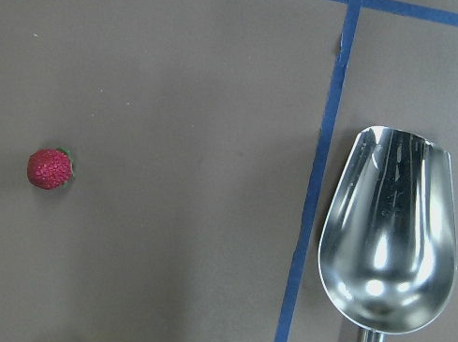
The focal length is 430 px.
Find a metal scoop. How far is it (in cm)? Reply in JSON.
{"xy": [387, 243], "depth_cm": 32.1}
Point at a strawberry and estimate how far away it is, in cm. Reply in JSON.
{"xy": [50, 165], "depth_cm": 31.7}
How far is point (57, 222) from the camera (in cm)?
34.2
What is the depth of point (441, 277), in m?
0.314
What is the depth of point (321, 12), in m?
0.339
